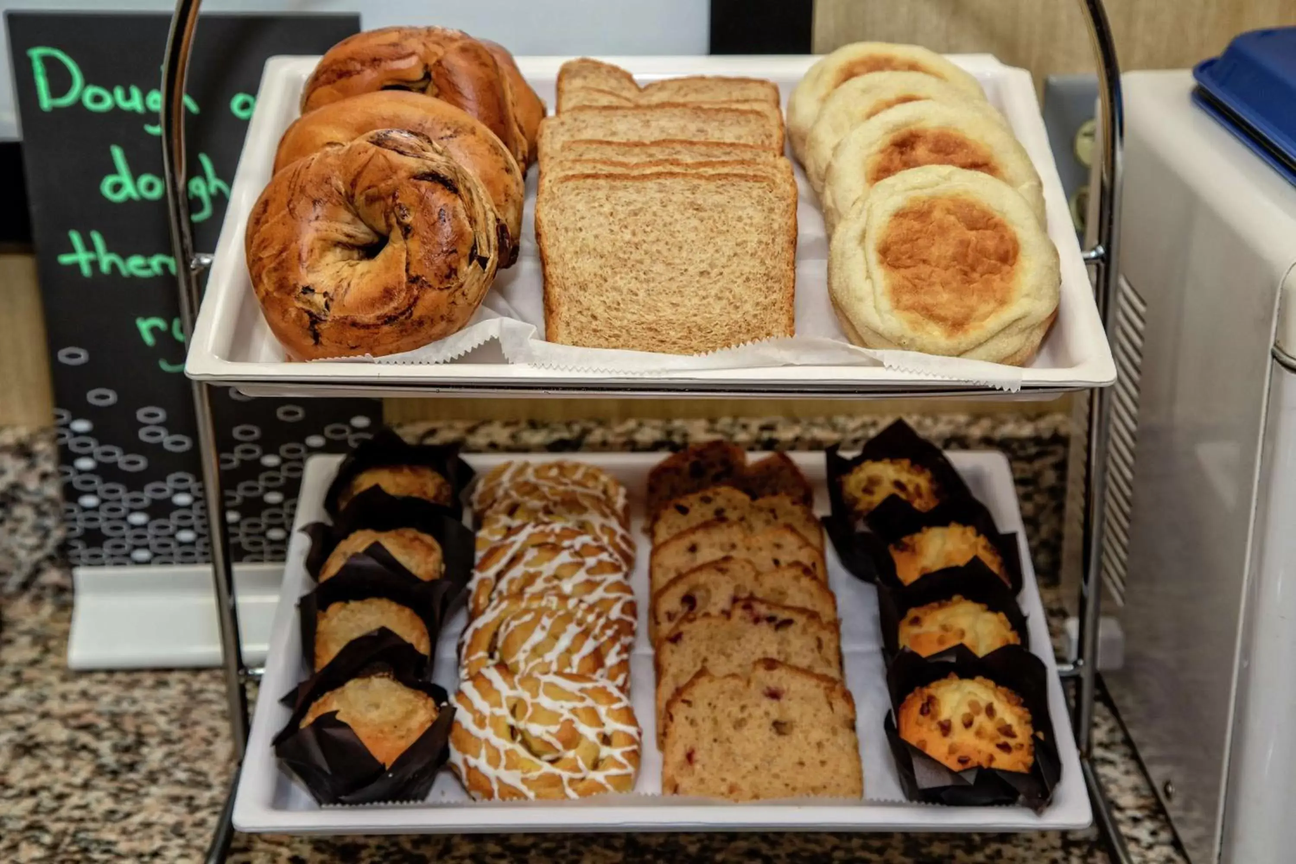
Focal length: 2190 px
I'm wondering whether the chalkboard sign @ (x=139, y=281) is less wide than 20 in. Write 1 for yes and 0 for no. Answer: 1
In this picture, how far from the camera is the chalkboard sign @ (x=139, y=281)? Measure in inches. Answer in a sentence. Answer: From the lens, the chalkboard sign @ (x=139, y=281) is about 44.9 in away.
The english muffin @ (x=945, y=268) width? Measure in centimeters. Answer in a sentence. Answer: The english muffin @ (x=945, y=268) measures 9.6 cm across.
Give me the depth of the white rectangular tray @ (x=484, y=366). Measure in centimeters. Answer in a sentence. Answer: The range from the camera to the white rectangular tray @ (x=484, y=366) is 87.9 cm.
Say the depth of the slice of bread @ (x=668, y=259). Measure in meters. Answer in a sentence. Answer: In this image, the depth of the slice of bread @ (x=668, y=259) is roughly 0.951 m.
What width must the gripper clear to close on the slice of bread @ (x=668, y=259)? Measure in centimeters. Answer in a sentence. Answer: The slice of bread @ (x=668, y=259) has a width of 11.0 cm.
